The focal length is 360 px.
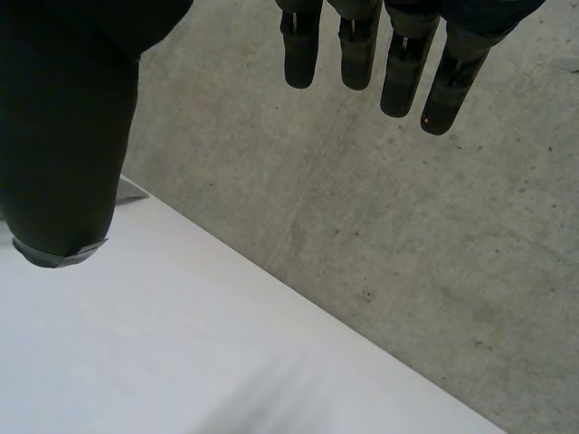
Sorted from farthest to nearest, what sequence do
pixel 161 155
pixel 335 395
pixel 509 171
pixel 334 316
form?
pixel 161 155 > pixel 334 316 > pixel 509 171 > pixel 335 395

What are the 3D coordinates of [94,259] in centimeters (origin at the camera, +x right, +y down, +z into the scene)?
(-27.3, 6.5, 50.5)

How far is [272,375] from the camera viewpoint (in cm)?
44.8

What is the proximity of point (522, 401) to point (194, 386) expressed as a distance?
551mm

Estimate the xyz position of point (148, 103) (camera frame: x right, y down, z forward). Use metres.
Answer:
(-0.343, -0.276, 0.885)

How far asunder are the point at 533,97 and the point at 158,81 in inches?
30.91

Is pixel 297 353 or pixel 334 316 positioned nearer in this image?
pixel 297 353

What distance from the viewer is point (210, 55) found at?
810mm

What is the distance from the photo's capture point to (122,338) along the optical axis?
389 millimetres

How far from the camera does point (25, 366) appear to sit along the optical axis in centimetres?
30.8

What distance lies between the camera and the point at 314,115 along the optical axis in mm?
717

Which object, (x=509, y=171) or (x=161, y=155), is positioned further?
(x=161, y=155)

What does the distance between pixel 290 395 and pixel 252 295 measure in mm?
227

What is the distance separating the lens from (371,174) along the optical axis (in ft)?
2.216

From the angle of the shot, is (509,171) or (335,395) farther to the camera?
(509,171)

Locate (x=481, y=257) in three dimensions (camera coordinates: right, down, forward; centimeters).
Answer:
(33.4, 7.4, 60.6)

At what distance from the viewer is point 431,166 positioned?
63.3 cm

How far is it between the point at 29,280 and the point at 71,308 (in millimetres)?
64

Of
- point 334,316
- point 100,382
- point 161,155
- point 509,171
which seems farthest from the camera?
point 161,155

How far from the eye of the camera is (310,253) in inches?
28.66

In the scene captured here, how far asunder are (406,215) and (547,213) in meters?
0.217

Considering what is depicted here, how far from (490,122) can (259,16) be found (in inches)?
20.09

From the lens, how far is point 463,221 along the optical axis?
615mm
